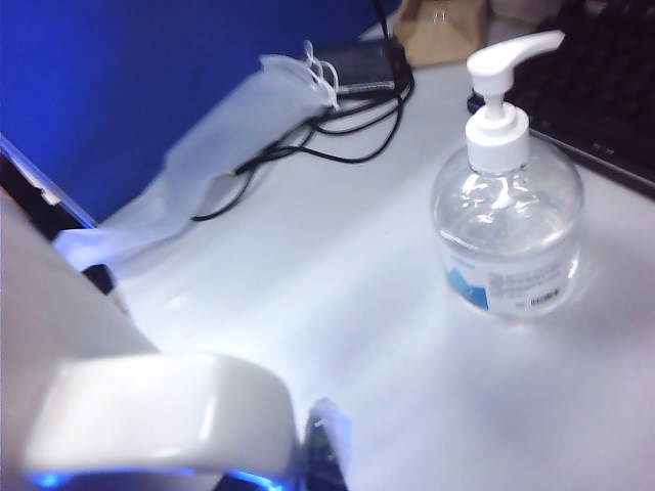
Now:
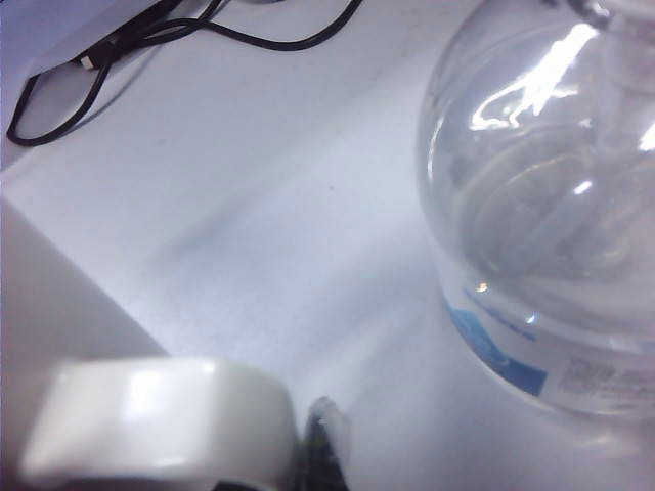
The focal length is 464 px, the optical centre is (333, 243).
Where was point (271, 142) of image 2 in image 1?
[351, 212]
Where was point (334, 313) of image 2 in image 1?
[394, 291]
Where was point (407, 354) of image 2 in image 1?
[432, 305]
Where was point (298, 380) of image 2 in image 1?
[379, 321]
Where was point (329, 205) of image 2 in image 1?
[386, 242]
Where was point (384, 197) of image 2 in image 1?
[415, 237]
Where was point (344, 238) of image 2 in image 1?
[396, 257]
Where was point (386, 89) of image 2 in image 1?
[412, 183]
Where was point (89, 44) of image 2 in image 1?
[240, 163]
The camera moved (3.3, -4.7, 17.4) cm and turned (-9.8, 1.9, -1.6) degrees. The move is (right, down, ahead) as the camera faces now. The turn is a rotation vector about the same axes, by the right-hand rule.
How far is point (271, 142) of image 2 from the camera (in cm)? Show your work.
Same point in image 1: (351, 212)
Lens distortion: small
Without the rotation = (351, 212) rotated by (9.8, -1.9, 1.6) degrees = (338, 131)
Shift in x = 338 - 271 = 67 px
Pixels from centre = 338 - 333 = 5 px
Depth = (focal length × move right - pixels from centre × move ahead) / shift = (464 × 3.3 - 5 × 17.4) / 67 = (1531.2 - 87) / 67 = 1444.2 / 67 = 21.6 cm
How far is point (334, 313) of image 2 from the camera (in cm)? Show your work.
Same point in image 1: (394, 291)
Lens distortion: small
Without the rotation = (394, 291) rotated by (9.8, -1.9, 1.6) degrees = (378, 213)
Shift in y = 213 - 313 = -100 px
Pixels from centre = 213 - 243 = -30 px
Depth = (focal length × move down - pixels from centre × move ahead) / shift = (464 × (-4.7) - (-30) × 17.4) / (-100) = (-2180.8 - (-522)) / (-100) = -1658.8 / (-100) = 16.6 cm
